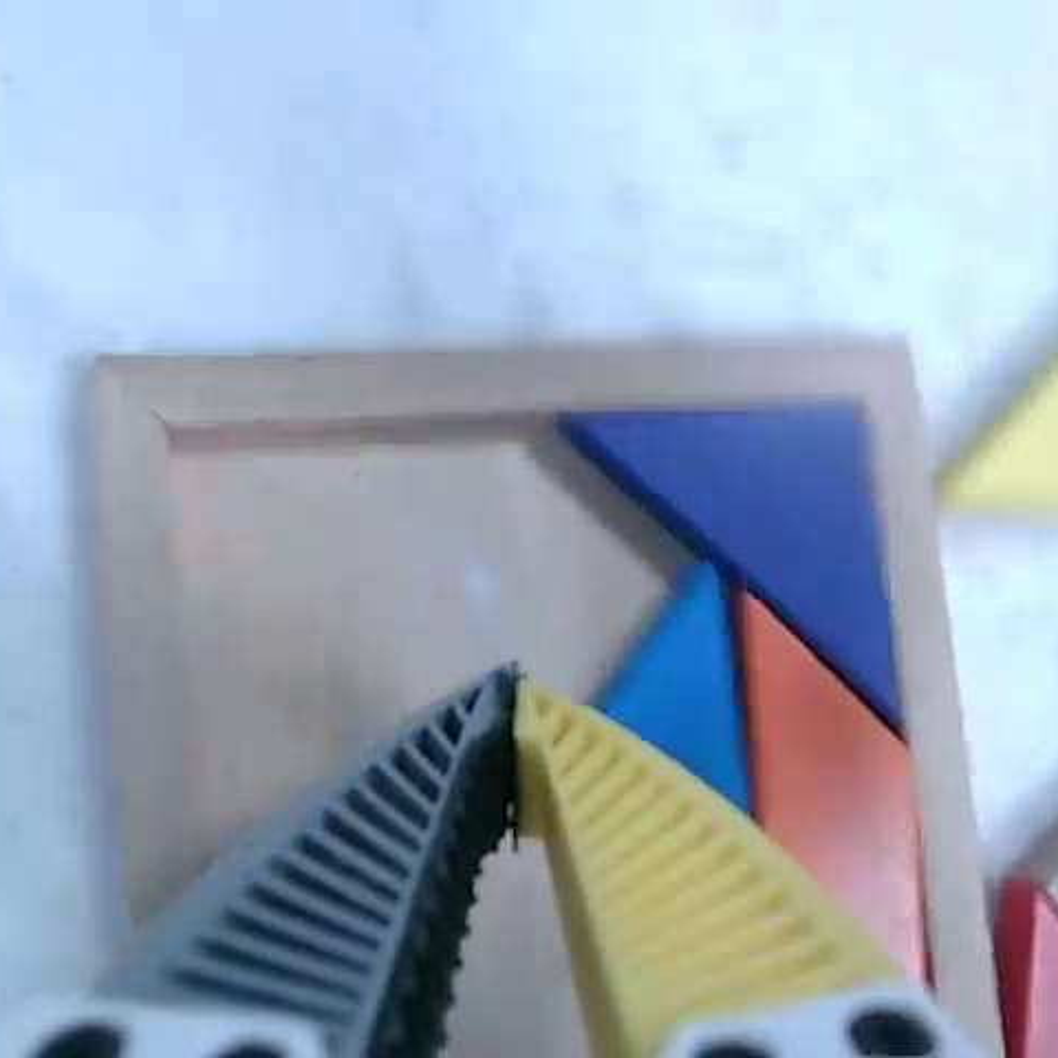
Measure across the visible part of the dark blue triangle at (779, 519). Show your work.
Physical size ≈ 2.9 cm
Endpoints: (732, 573), (865, 423)
Size in pixels = √((865 - 732)² + (573 - 423)²) = 200 px
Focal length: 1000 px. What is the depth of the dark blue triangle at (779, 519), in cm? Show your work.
Depth = focal length × physical size / size in pixels = 1000 × 2.9 / 200 = 14.5 cm
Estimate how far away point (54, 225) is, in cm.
13.1
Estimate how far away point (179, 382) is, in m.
0.13
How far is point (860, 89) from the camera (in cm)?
15.0
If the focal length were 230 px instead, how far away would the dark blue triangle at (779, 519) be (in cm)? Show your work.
Depth = focal length × physical size / size in pixels = 230 × 2.9 / 200 = 3.3 cm
